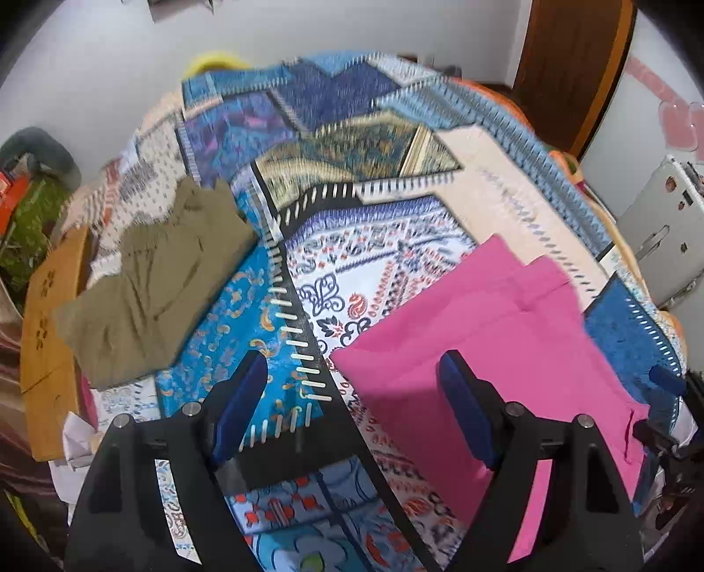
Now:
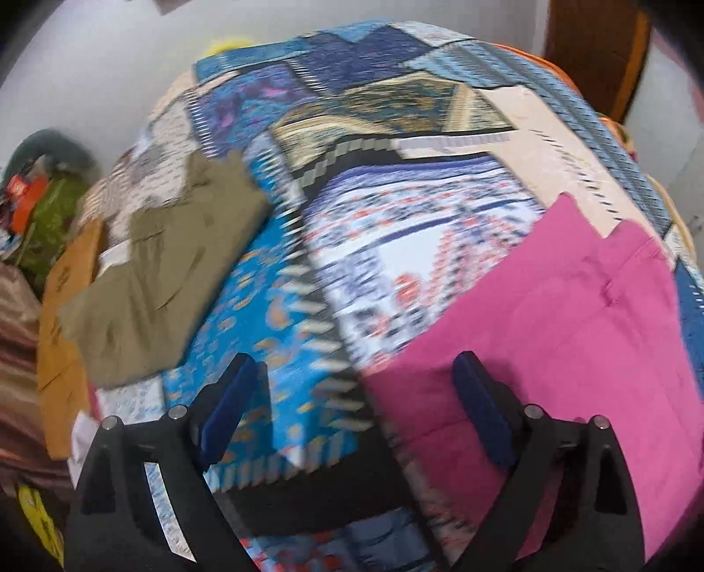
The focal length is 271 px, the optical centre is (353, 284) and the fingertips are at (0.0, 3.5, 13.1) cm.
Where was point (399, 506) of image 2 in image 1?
[354, 454]
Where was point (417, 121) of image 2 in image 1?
[377, 167]
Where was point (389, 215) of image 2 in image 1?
[349, 250]
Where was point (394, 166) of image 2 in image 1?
[354, 210]
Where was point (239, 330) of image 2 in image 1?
[235, 333]
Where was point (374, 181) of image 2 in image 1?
[339, 223]
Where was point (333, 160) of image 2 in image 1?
[307, 204]
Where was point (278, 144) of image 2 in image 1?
[262, 182]
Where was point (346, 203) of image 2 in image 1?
[317, 240]
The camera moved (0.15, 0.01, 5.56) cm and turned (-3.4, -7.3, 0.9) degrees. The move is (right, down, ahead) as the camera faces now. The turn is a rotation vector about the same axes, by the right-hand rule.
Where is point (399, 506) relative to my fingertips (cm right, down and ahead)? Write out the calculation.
In image 1: (354, 454)
Lens distortion: too large to triangulate
Depth ≈ 8.0 cm
Right of the camera ≈ 1.9 cm
Down from the camera ≈ 8.9 cm
From the fingertips = (right, down, depth) - fingertips = (1.9, 8.9, 8.0) - (0.0, 3.5, 13.1) = (1.9, 5.4, -5.1) cm
Would closing now pinch that exact spot? no
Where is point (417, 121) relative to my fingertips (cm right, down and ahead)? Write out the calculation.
In image 1: (377, 167)
Lens distortion: too large to triangulate
Depth ≈ 19.8 cm
Right of the camera ≈ 5.5 cm
Down from the camera ≈ -14.0 cm
From the fingertips = (right, down, depth) - fingertips = (5.5, -14.0, 19.8) - (0.0, 3.5, 13.1) = (5.5, -17.5, 6.7) cm
Would closing now pinch that exact spot? no
